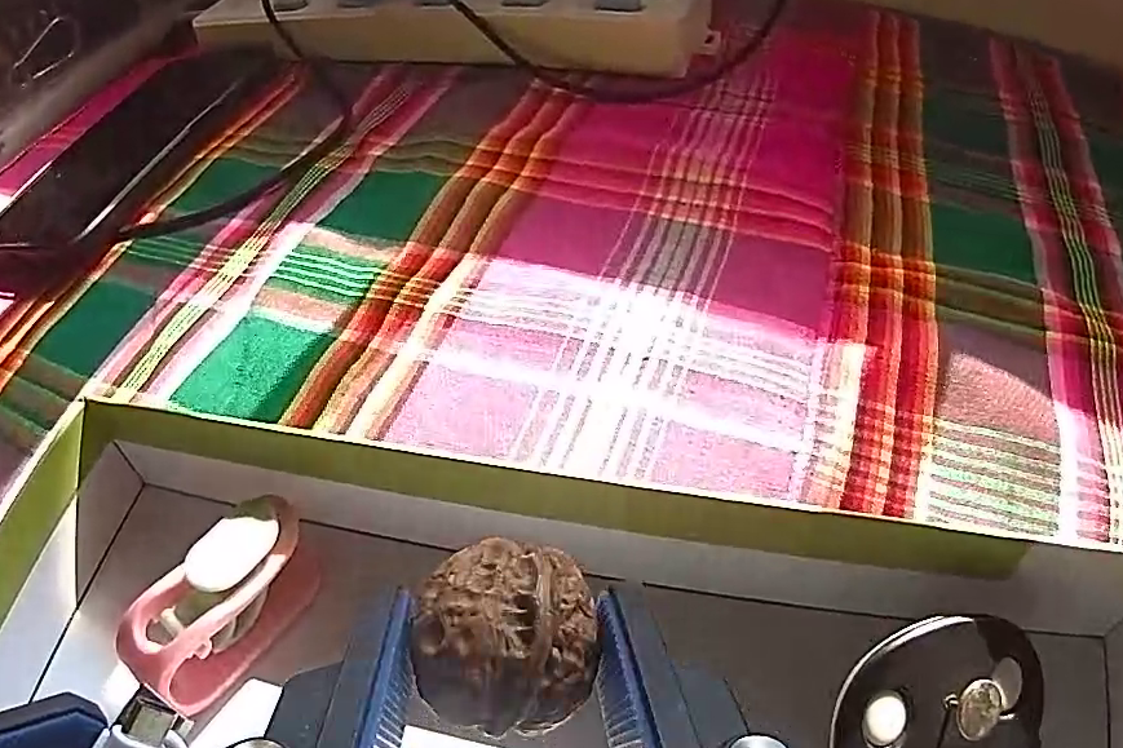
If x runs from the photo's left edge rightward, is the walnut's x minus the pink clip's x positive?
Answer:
yes
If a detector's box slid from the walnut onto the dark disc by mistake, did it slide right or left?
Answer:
right
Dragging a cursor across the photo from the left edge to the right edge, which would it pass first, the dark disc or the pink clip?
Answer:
the pink clip
